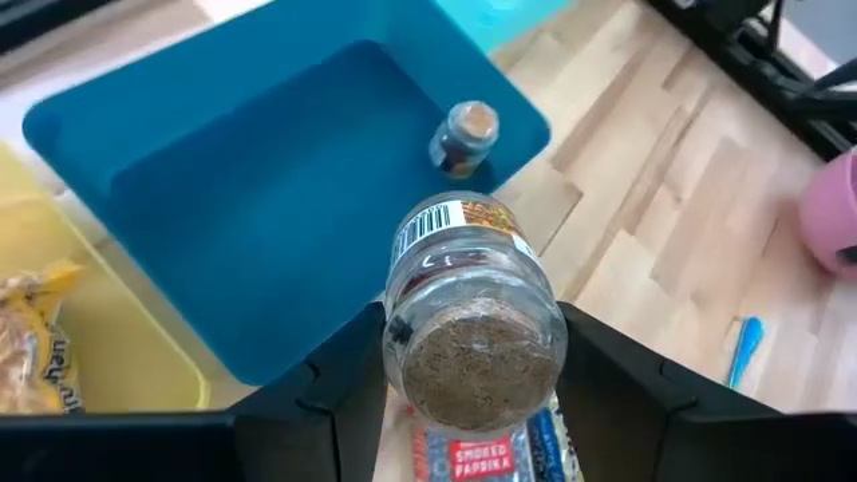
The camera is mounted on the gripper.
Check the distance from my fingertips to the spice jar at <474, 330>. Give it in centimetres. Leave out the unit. 2.7
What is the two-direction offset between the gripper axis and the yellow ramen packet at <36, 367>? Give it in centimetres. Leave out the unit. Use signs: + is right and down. [-19.6, 6.7]
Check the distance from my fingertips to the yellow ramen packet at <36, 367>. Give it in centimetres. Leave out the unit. 22.0
